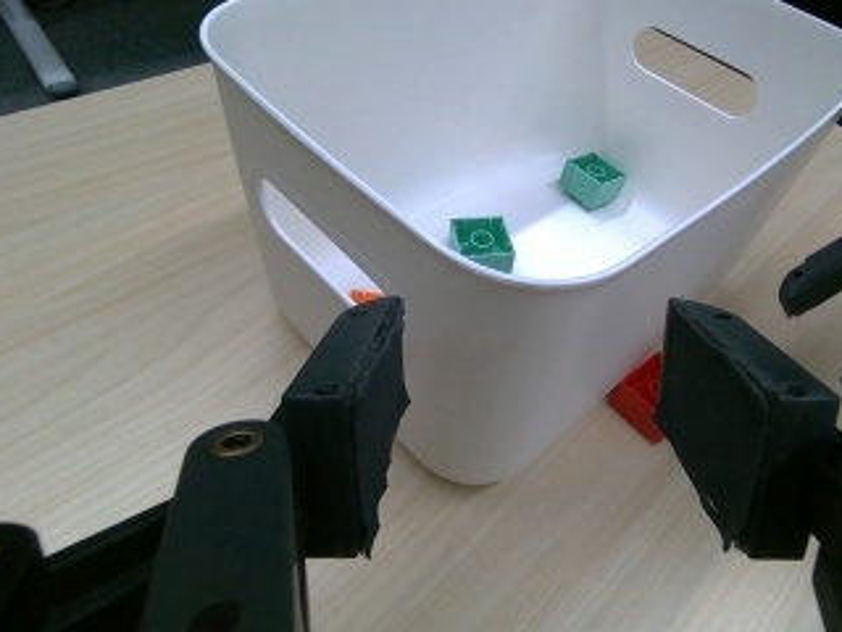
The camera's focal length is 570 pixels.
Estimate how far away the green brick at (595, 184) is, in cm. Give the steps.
Real size ≈ 3.7 cm
Opposite edges: (569, 164), (613, 197)
Size in the image = sqrt((613 - 569)^2 + (197 - 164)^2) = 55 px
Distance = focal length * real size / size in the image = 570 * 3.7 / 55 = 38.3 cm
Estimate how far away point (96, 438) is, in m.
0.25
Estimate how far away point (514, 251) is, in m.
0.33
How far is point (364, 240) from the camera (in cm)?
16.8
